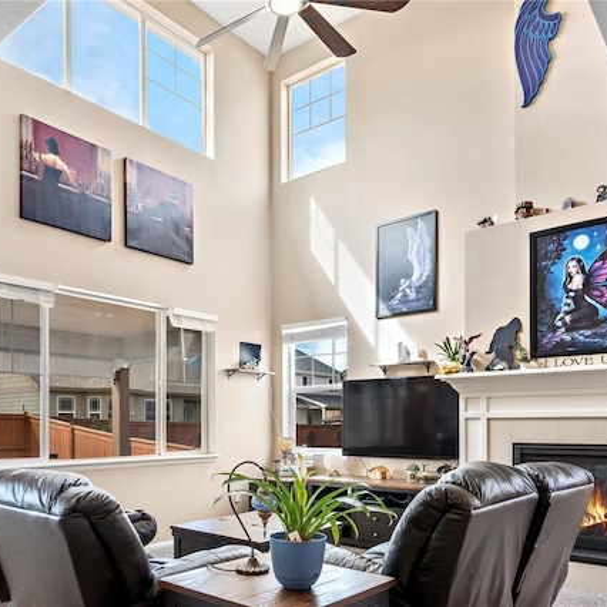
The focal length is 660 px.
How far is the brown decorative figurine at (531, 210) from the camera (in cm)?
554.7
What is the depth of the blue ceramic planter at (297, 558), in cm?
243.9
